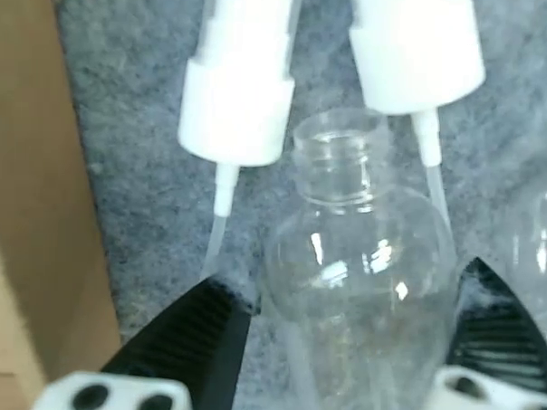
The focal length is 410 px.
Prompt: Is the distance from the camera to pixel column 168, row 72 smaller than the distance from the camera to pixel column 409, row 13?
Response: no

Prompt: If I'm looking through this camera, how far away is pixel column 256, row 1? Give it in inches. Round it. Just the number.
Response: 3

Prompt: Tell me whether pixel column 370, row 185 is closer to the camera than pixel column 483, row 389.
Response: no

Prompt: Depth to pixel column 441, row 14, please. Give it in inches. Round it. Just the number.
Response: 3

Prompt: In this picture, how far from the camera is pixel column 340, row 23? Give it in inches. Round it. Just the number.
Response: 3

